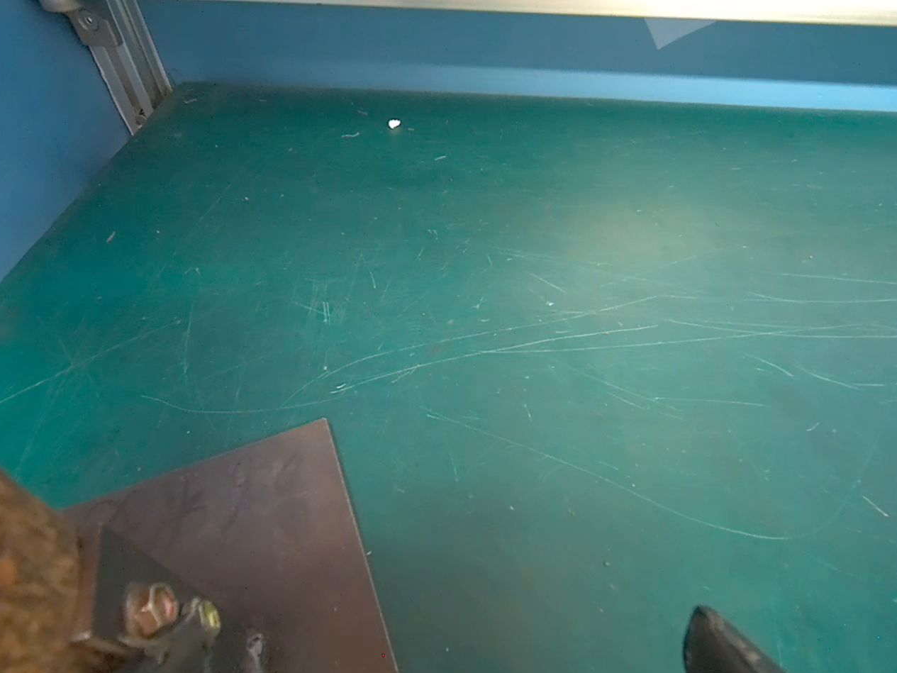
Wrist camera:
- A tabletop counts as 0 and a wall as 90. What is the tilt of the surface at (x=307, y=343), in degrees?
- 0°
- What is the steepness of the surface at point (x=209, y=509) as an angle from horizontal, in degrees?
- 1°
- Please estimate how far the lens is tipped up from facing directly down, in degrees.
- 38°
